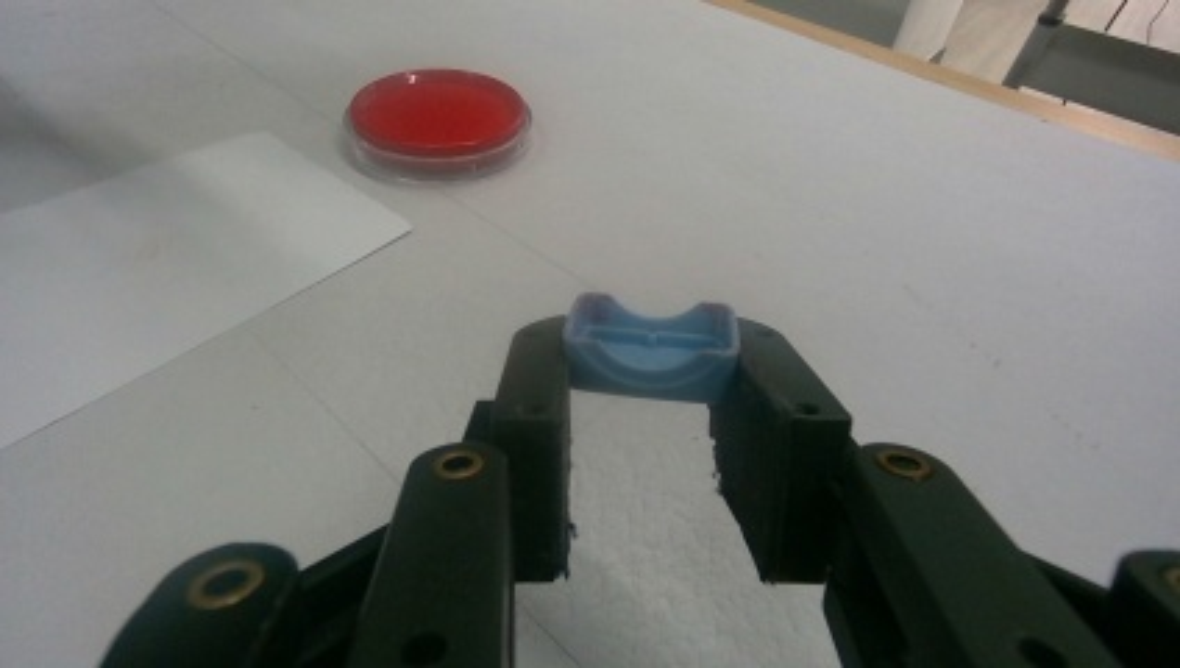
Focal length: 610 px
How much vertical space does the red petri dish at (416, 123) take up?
About 1.5 cm.
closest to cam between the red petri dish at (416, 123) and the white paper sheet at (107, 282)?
The white paper sheet.
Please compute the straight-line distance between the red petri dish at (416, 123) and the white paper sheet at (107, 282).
About 12.6 cm.
